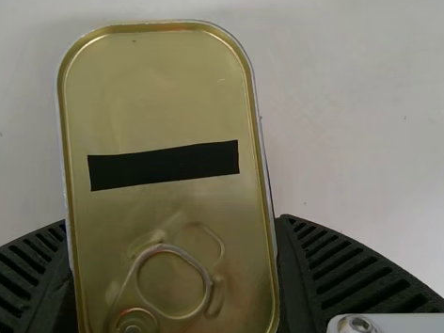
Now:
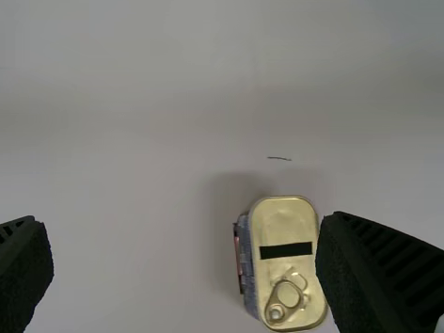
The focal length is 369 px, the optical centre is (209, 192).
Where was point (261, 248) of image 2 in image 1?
[98, 162]
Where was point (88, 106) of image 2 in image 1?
out of view
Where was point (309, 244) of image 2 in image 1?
[234, 146]
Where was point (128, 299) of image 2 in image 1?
out of view
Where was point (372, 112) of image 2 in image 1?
out of view
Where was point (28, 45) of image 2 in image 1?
out of view
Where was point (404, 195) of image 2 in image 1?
out of view
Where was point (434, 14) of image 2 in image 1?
out of view
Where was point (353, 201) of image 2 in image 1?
[368, 73]
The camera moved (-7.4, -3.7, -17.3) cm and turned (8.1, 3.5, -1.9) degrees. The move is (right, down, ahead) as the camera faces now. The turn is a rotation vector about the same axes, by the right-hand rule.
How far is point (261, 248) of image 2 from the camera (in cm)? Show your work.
Same point in image 1: (98, 162)
Lens distortion: small
With the camera's turn undone = (98, 162) rotated by (-8.1, -3.5, 1.9) degrees = (73, 210)
Shift in x = 73 - 261 = -188 px
Pixels from centre = 73 - 209 = -136 px
Depth = (focal length * move right - pixels from centre * move ahead) / shift = (369 * (-7.4) - (-136) * (-17.3)) / (-188) = (-2730.6 - 2352.8) / (-188) = -5083.4 / (-188) = 27.0 cm
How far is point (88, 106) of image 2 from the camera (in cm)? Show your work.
Same point in image 1: out of view, so can't triangulate
Depth by eye: about 31.2 cm
